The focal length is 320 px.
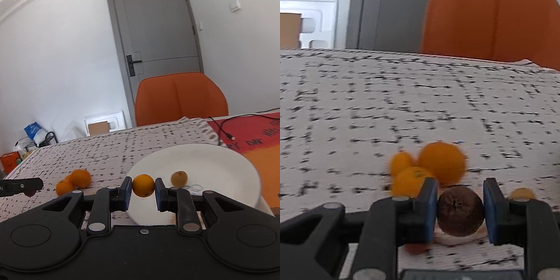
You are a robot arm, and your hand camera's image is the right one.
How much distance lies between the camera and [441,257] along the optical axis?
21.7 cm

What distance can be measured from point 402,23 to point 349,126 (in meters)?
1.47

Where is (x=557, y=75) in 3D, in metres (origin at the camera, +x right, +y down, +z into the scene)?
(0.266, -0.123, 0.557)

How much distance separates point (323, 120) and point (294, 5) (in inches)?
55.94

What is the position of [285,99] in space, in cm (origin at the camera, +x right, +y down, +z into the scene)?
(-16.0, -4.5, 34.4)

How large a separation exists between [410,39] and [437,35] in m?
1.10

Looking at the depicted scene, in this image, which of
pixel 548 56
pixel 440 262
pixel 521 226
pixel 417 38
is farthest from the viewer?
pixel 417 38

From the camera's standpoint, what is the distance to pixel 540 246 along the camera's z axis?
72 millimetres

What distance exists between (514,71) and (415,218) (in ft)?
1.60

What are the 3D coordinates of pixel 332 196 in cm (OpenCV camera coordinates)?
(-7.2, 4.6, 24.8)

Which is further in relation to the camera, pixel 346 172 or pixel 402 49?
pixel 402 49

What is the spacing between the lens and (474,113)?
1.242ft

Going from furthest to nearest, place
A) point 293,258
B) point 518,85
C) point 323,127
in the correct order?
point 518,85 → point 323,127 → point 293,258

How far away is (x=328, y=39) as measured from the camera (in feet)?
5.24

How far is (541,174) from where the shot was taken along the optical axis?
30.9 cm

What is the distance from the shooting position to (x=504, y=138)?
1.154 feet

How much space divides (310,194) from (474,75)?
1.085 feet

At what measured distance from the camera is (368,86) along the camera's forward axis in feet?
1.30

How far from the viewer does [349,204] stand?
0.24 m

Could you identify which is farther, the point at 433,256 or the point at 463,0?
the point at 463,0

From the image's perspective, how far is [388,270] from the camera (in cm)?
6.6

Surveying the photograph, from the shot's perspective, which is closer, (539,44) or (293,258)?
(293,258)

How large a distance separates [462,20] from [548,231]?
0.71m
